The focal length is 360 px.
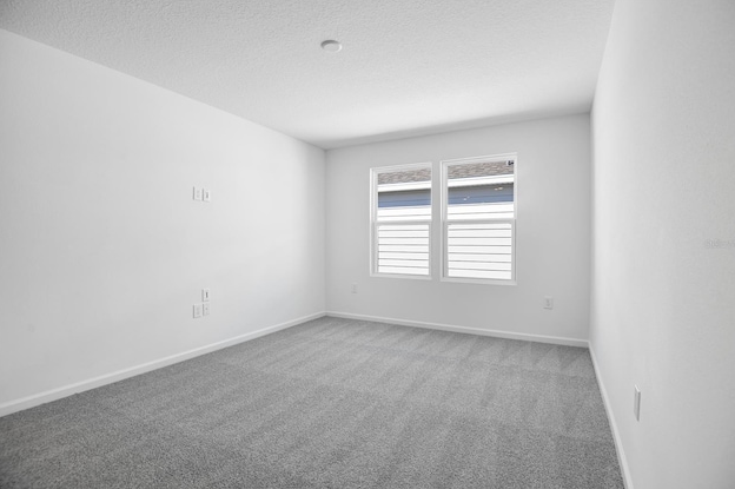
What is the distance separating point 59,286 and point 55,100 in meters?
1.28

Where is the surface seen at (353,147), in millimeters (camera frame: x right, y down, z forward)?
(-186, -1335, 5038)

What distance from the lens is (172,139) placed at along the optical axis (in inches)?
129

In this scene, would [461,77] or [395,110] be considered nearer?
[461,77]

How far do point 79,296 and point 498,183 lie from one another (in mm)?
4078

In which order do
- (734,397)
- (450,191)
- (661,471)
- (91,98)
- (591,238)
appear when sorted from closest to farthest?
(734,397), (661,471), (91,98), (591,238), (450,191)

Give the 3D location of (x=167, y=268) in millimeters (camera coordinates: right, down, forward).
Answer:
(-1762, 207, 3233)

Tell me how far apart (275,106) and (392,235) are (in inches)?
85.2

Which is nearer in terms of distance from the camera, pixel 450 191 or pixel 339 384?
pixel 339 384

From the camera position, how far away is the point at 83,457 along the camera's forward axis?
1865mm

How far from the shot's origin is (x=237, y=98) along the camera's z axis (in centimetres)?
339

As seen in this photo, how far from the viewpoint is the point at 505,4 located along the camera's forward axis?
79.5 inches

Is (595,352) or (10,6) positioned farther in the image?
(595,352)

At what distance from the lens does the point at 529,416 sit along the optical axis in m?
2.27

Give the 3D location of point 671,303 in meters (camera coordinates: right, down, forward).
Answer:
(0.91, 0.18, 1.09)

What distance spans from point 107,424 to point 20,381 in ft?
2.37

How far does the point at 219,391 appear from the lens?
267 cm

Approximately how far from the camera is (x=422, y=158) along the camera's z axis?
180 inches

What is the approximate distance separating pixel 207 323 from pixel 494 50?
3.40 meters

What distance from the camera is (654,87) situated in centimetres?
128

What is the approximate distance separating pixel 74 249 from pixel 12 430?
1.15m

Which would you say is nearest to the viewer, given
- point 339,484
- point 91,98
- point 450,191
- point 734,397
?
point 734,397

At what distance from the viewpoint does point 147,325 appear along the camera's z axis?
3.08 meters
